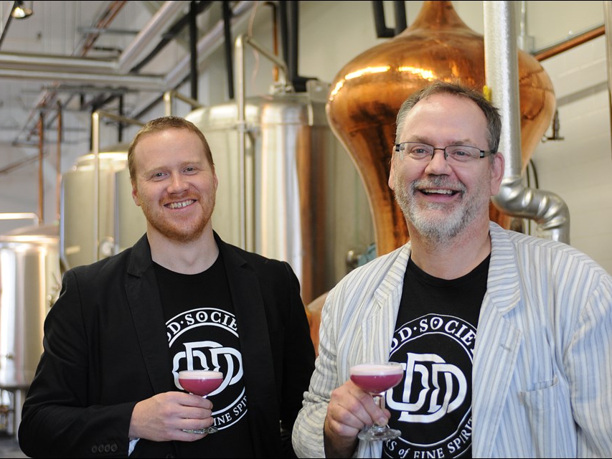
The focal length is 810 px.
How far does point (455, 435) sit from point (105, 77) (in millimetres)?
6897

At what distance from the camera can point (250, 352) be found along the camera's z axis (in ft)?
7.16

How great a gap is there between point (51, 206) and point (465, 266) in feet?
46.8

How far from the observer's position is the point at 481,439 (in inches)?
63.8

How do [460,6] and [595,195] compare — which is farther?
[460,6]

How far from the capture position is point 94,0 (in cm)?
909

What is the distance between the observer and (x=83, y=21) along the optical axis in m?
9.82

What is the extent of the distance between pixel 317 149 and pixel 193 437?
2.63 m

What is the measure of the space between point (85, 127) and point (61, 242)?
22.2ft

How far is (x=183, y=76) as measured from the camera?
8.31 metres

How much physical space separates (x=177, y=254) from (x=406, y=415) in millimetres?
827

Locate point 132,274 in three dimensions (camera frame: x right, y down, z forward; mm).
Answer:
(-483, 125, 2242)

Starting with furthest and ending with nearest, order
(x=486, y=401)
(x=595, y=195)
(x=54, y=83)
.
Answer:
(x=54, y=83)
(x=595, y=195)
(x=486, y=401)

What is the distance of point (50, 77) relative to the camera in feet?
25.4

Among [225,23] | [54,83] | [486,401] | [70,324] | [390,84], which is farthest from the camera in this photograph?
[54,83]

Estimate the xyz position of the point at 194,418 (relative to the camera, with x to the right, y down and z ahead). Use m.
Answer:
(-0.27, 0.46, 1.98)

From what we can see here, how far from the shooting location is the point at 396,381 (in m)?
1.63

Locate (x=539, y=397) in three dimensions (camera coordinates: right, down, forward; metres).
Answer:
(0.47, 0.34, 1.61)

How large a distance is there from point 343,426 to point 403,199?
534mm

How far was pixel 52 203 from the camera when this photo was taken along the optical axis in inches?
596

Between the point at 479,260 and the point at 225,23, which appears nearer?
the point at 479,260

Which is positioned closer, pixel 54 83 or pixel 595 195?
pixel 595 195

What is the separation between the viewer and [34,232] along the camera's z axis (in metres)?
9.78
